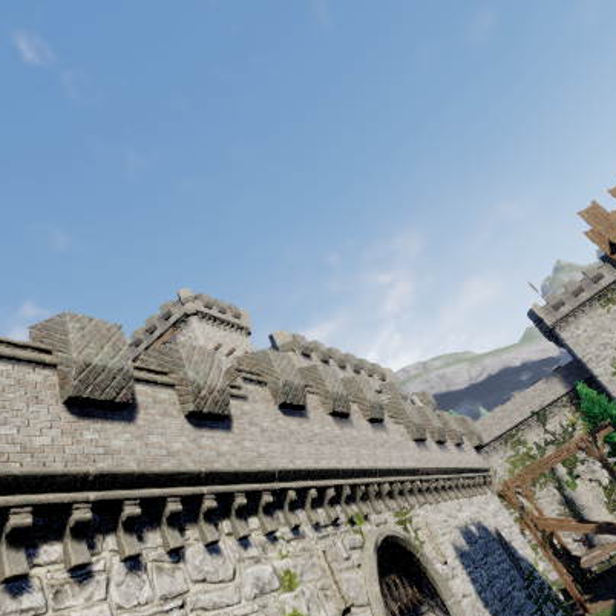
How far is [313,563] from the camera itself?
41.4 feet

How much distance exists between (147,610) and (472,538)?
17.6 meters

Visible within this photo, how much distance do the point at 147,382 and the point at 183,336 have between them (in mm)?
43093

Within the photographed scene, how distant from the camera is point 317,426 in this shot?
16.2m

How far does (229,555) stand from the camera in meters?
10.6

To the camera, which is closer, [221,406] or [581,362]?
[221,406]

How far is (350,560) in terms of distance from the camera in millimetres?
13965

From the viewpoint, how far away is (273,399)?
15.0 metres

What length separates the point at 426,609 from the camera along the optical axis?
17.3 metres

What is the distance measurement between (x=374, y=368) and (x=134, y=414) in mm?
43496

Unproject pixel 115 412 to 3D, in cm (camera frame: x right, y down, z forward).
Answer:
(-378, 199, 973)

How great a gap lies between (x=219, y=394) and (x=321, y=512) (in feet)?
15.8

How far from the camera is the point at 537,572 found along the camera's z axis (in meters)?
26.6

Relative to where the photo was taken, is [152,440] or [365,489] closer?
[152,440]

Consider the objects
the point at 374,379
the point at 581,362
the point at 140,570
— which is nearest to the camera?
the point at 140,570

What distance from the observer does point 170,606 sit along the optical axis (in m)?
8.87

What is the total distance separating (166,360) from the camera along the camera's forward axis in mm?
12030

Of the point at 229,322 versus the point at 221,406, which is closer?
the point at 221,406

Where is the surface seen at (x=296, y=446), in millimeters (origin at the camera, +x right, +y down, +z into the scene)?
(-363, 3824, 14351)

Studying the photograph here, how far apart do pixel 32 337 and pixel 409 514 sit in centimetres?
1452

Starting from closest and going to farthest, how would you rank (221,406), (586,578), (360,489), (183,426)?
(183,426) → (221,406) → (360,489) → (586,578)

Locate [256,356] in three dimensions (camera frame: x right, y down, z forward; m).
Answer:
(-1.66, 1.44, 15.71)

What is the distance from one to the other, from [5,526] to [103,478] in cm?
166
